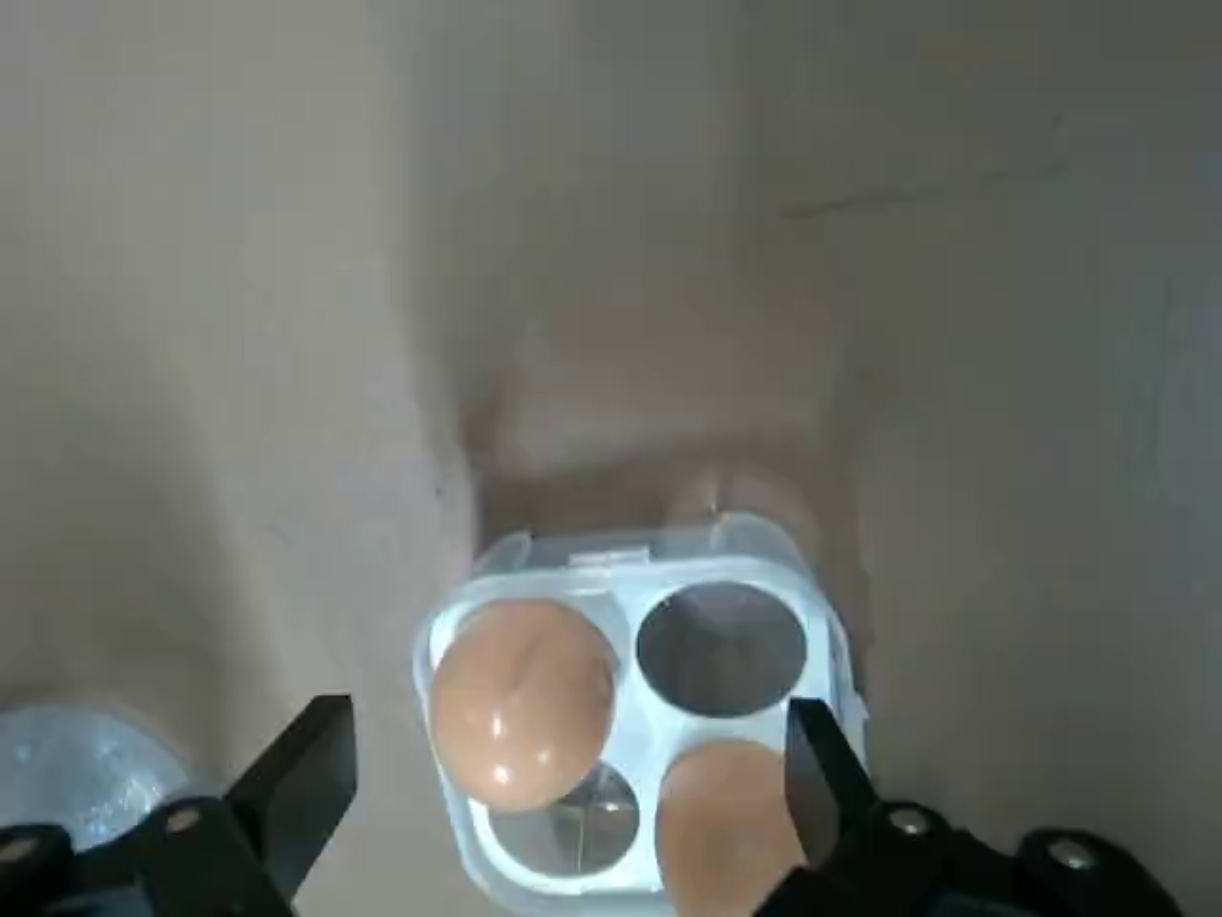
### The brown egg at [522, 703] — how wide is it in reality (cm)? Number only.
4.0

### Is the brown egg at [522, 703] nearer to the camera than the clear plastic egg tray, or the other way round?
brown egg

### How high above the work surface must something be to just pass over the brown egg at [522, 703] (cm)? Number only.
6.3

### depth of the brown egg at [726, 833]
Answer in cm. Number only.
17.7

